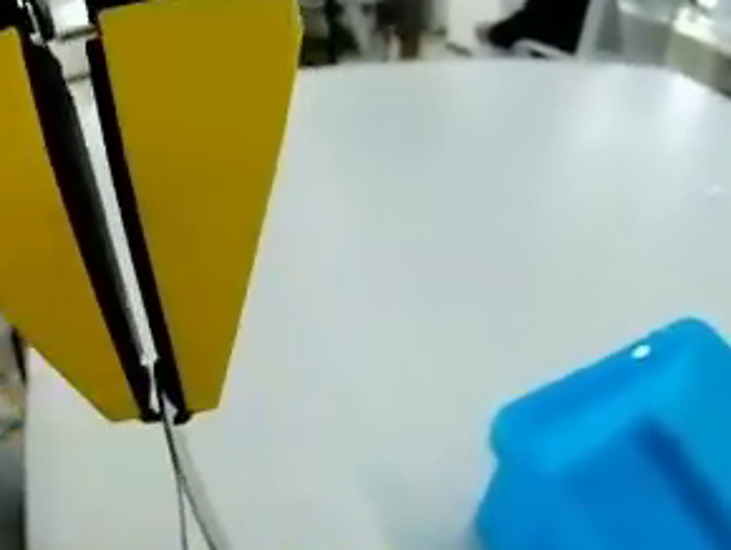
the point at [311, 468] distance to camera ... 0.193 metres.
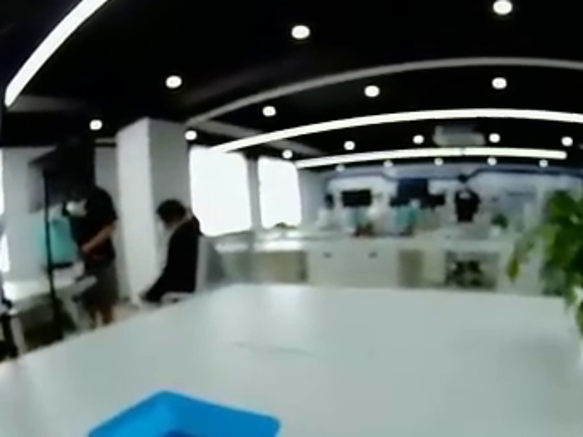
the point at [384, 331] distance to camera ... 0.713 metres.
